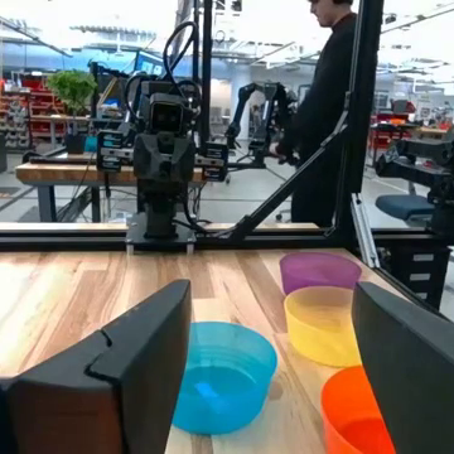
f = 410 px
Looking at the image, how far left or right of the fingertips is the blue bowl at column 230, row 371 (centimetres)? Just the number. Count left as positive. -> +2.3
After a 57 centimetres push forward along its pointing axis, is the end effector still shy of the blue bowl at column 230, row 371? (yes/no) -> no
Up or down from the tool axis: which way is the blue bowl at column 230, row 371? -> down
